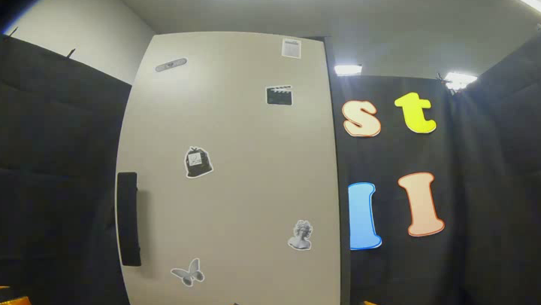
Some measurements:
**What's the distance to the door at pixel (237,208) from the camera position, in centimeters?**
31.7 cm

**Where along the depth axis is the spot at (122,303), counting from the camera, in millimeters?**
661 mm

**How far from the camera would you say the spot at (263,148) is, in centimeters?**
35.3 cm

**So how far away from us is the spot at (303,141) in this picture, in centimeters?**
37.0 cm

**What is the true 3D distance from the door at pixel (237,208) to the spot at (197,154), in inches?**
4.1 in

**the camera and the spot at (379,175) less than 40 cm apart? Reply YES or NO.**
NO

